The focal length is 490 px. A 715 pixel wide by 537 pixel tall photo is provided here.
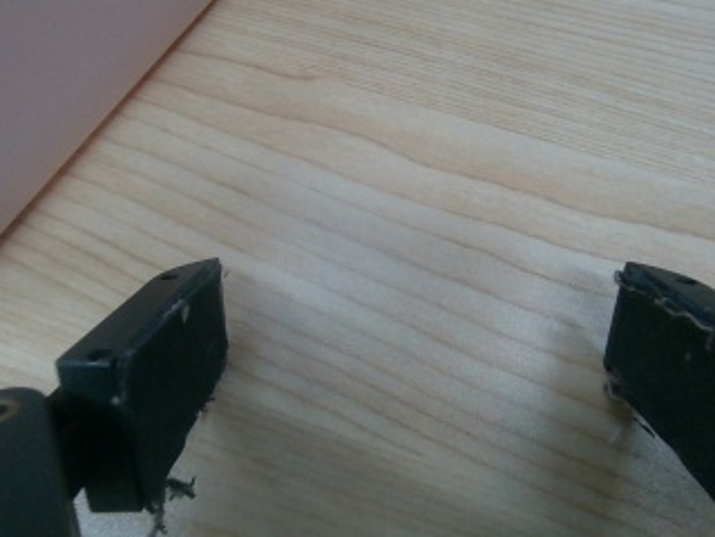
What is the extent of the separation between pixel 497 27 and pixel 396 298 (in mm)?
107

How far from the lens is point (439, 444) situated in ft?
0.401

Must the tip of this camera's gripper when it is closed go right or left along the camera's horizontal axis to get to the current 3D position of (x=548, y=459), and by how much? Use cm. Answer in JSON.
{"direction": "right", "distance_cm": 3.6}

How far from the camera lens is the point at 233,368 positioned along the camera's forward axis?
0.438 ft

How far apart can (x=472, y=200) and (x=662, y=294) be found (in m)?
0.069

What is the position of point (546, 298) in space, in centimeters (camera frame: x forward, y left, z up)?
(13.2, -5.2, -0.8)

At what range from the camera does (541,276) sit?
0.441 feet

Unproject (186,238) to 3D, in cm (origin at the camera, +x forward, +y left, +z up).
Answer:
(14.9, 5.2, 0.9)

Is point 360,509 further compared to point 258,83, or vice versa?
point 258,83

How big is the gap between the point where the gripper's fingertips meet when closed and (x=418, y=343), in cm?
2.4

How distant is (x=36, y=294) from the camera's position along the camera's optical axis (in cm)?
14.8

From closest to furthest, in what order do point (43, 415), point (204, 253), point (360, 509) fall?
point (43, 415)
point (360, 509)
point (204, 253)

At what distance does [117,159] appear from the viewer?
0.529ft

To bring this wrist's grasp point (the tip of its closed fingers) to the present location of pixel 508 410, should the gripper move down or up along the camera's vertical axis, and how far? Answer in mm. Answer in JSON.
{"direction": "down", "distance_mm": 30}

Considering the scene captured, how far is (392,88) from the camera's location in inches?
6.39

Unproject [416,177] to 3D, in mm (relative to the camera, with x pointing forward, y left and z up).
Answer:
(149, -18, 28)

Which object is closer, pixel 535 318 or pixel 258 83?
pixel 535 318

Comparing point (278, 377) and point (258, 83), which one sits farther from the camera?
point (258, 83)

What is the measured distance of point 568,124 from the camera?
6.00 inches

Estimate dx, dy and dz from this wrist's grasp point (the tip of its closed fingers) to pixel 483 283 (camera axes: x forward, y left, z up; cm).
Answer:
(2.3, -2.4, 0.2)

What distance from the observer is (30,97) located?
5.59 inches

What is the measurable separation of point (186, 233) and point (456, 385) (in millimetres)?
91

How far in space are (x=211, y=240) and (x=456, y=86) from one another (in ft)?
0.310

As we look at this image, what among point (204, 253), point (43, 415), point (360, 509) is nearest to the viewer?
point (43, 415)

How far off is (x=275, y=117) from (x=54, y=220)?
0.255 feet

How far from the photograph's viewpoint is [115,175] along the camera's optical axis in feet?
0.522
